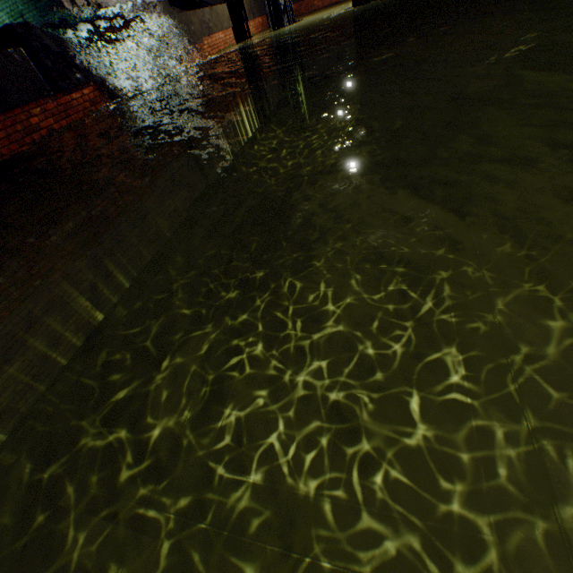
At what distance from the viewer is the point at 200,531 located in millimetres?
3799

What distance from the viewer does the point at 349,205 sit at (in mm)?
8781

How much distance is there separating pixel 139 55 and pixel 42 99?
3.37m

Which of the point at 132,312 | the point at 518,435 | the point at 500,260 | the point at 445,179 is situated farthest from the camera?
the point at 445,179

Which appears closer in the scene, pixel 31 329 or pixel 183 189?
pixel 31 329

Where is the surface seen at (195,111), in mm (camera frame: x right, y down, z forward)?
(-2889, -5565, 9109)

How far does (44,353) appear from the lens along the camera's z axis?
5.04 m

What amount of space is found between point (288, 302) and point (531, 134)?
7746mm

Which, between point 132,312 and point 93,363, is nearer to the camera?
point 93,363

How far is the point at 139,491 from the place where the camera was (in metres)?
4.23

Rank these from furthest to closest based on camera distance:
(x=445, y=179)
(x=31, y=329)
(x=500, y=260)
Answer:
(x=445, y=179) → (x=500, y=260) → (x=31, y=329)

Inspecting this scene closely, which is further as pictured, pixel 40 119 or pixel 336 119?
pixel 336 119

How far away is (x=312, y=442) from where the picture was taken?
436cm

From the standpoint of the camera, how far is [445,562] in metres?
3.05

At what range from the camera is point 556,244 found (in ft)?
16.9

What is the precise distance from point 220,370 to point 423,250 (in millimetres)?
5063

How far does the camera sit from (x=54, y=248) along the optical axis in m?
5.21

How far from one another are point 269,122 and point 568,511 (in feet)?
52.4

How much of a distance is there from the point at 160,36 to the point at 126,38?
35.5 inches

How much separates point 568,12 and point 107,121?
10929mm

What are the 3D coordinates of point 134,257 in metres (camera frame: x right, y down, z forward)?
(-3.63, -0.70, 6.86)

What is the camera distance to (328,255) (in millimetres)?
7145

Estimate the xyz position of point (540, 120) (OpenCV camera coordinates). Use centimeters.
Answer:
(676, -442, 763)
